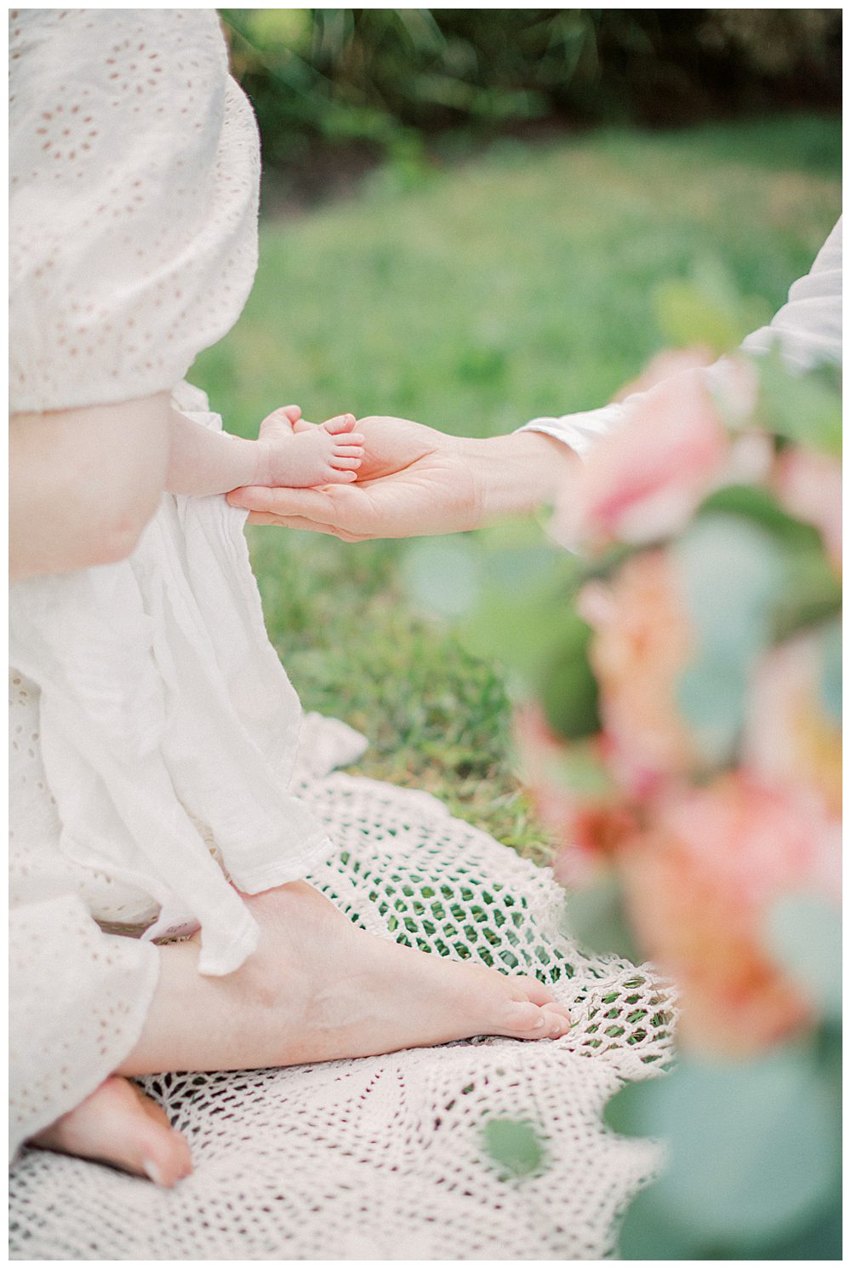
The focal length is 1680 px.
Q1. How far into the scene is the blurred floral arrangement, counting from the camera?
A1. 62.5 cm

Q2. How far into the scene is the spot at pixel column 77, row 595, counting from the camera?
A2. 86.4 cm

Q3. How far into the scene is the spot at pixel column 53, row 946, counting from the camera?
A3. 84.6 cm

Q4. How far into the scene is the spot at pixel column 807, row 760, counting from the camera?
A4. 60.9 cm

